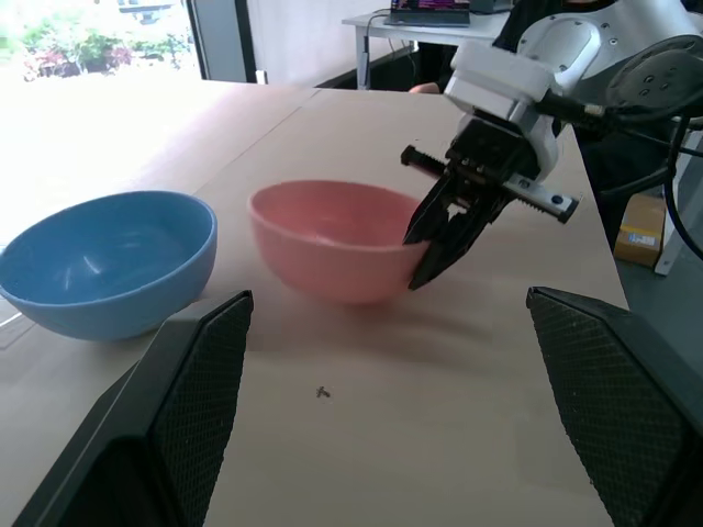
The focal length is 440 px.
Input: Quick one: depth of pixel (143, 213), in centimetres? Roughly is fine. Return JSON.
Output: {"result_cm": 32}
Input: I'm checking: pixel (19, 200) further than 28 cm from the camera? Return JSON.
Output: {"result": true}
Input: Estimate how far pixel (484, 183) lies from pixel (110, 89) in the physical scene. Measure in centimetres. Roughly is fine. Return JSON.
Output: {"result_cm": 76}
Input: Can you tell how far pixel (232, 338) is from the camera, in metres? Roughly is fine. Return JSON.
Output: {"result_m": 0.09}
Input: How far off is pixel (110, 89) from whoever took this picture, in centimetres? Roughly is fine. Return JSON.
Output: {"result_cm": 75}
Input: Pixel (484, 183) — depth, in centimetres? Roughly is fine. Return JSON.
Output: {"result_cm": 25}
